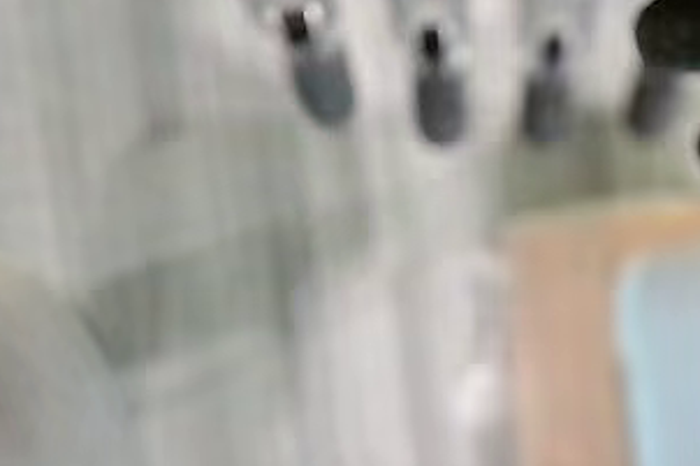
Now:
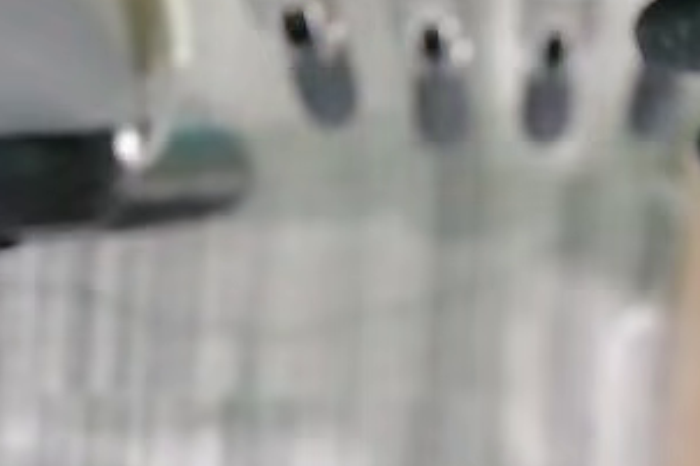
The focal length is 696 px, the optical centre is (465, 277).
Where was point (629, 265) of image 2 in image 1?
[465, 345]
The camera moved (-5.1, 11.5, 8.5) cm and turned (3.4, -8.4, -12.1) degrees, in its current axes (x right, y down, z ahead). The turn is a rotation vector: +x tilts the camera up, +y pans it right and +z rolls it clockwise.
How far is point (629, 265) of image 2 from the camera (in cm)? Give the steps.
Same point in image 1: (465, 345)
Lens distortion: small
With the camera's turn undone = (465, 345) rotated by (-3.4, 8.4, 12.1) degrees = (548, 397)
Disparity in y = 397 - 265 = 132 px
Pixels from centre = 397 - 277 = 120 px
Depth = (focal length × move down - pixels from centre × move ahead) / disparity = (696 × 11.5 - 120 × 8.5) / 132 = (8004 - 1020) / 132 = 6984 / 132 = 52.9 cm
